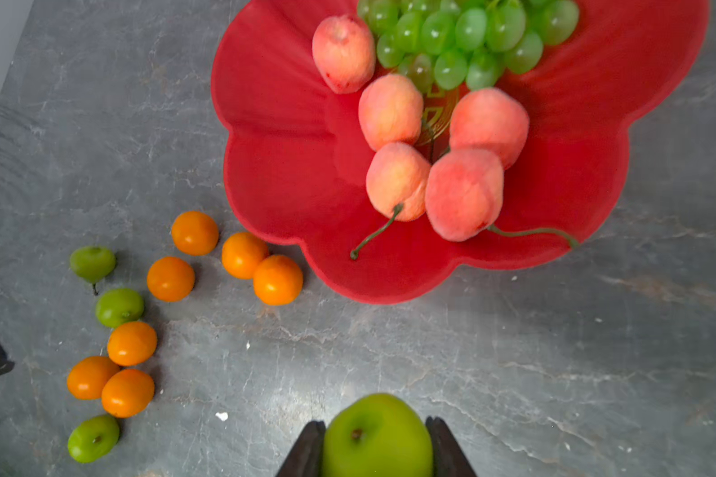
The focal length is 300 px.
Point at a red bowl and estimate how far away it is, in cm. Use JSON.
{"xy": [297, 156], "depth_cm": 21.2}
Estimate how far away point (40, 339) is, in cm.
30.7
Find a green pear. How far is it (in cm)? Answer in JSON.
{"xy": [378, 453], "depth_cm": 7.3}
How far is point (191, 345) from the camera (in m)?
0.248
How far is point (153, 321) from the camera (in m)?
0.264
